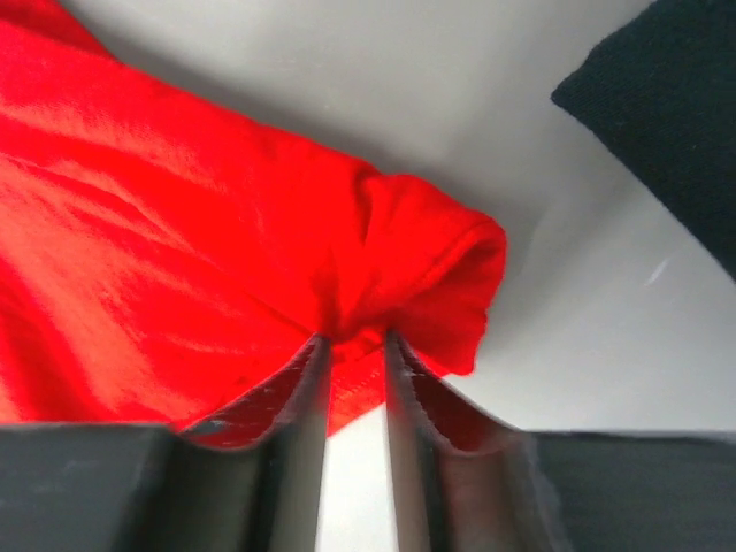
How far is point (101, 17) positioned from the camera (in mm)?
123

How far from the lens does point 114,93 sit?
120 millimetres

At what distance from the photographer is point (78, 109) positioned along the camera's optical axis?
0.400ft

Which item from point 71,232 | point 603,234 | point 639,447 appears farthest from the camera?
point 71,232

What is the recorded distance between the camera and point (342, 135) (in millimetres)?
125

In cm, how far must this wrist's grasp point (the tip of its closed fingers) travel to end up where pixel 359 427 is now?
5.2

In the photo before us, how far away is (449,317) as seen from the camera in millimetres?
134

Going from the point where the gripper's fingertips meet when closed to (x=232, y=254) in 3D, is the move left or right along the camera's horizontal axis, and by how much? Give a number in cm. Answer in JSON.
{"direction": "left", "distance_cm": 3.7}

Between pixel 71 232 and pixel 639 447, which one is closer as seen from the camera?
pixel 639 447

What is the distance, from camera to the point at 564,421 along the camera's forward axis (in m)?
0.16

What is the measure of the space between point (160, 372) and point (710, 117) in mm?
173

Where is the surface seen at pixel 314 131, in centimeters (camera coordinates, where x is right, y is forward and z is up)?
(-1.5, 12.7, 4.2)

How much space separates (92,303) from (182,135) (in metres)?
0.08

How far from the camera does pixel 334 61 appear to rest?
11.6 centimetres

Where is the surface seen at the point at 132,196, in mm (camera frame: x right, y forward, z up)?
(-69, 132, 25)

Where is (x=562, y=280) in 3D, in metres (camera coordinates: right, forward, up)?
(0.058, 0.133, 0.000)

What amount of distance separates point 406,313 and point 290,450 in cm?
7.1

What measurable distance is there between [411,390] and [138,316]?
11.0 cm

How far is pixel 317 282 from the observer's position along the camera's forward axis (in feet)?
0.43

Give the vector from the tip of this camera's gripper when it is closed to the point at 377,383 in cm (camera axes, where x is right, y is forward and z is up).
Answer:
(0.7, 0.5, -1.5)

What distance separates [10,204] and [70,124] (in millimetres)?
47

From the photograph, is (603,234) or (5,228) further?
(5,228)

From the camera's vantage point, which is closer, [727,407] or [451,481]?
[451,481]

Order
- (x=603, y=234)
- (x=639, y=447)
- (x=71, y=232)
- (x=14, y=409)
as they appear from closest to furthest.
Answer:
(x=639, y=447) < (x=603, y=234) < (x=71, y=232) < (x=14, y=409)

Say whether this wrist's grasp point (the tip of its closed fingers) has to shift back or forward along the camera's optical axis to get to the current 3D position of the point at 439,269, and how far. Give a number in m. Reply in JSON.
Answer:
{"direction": "back", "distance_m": 0.028}

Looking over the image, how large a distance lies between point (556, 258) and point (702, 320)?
47 mm

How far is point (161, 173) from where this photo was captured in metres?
0.13
